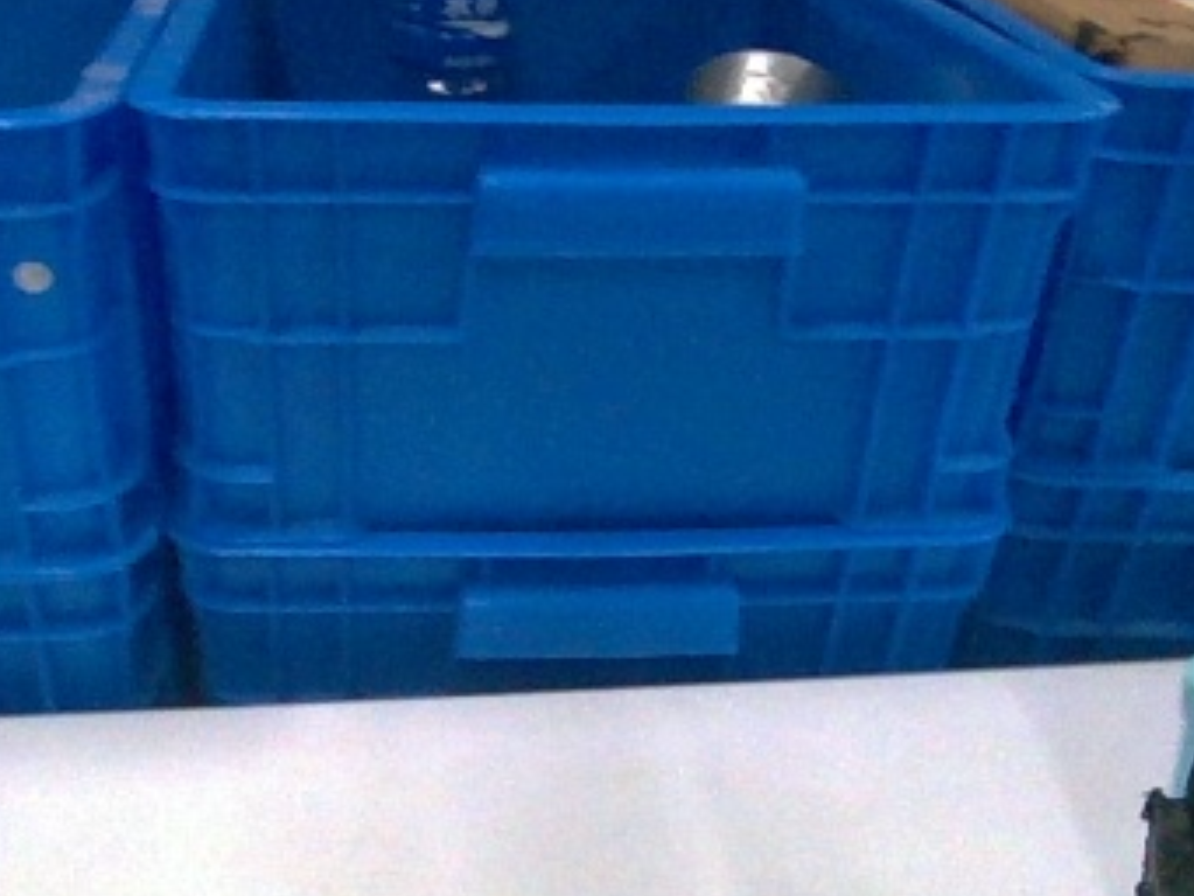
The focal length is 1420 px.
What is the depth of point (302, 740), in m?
0.490
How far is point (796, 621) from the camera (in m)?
0.533
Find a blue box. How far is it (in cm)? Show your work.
Pixel: (589, 299)
Endpoints: (161, 221), (1071, 208)
Size in the image = sqrt((1071 - 161)^2 + (221 - 208)^2) = 910 px
Real size ≈ 29.6 cm
Depth = focal length * real size / size in the image = 1420 * 29.6 / 910 = 46.2 cm
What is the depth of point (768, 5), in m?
0.786
